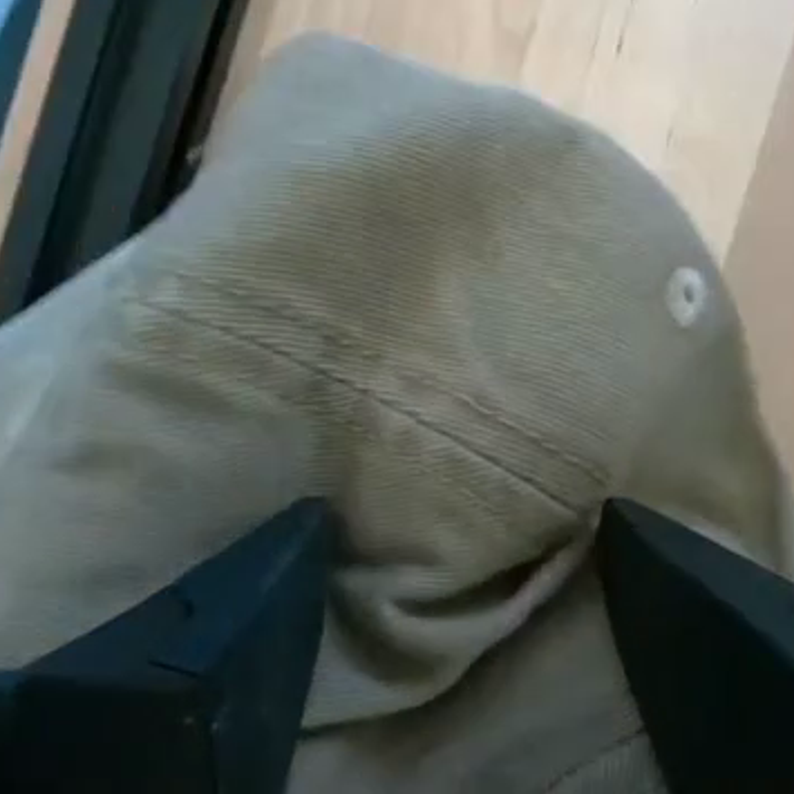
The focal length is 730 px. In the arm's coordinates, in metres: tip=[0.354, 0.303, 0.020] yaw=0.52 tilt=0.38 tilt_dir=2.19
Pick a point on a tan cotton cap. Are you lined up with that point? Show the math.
Tan cotton cap: at (421, 374)
Where the gripper would land: (471, 527)
Gap right in the image ≈ -0.008 m
Gap up in the image ≈ 0.023 m
Image right, in the arm's axes = (cos(yaw), sin(yaw)) = (cos(0.52), sin(0.52)) = (0.868, 0.497)
Image up, in the arm's axes = (-sin(yaw), cos(yaw)) = (-0.497, 0.868)
Move = gap right × image right + gap up × image up = -0.008 × (0.868, 0.497) + 0.023 × (-0.497, 0.868) = (-0.018, 0.016) m
New position = tip + move = (0.354, 0.303) + (-0.018, 0.016) = (0.336, 0.319) m
Length of the move = √((-0.018)² + 0.016²) = 0.024 m
Lined up (within 0.02 m)? 0.024 ≥ 0.02, so no
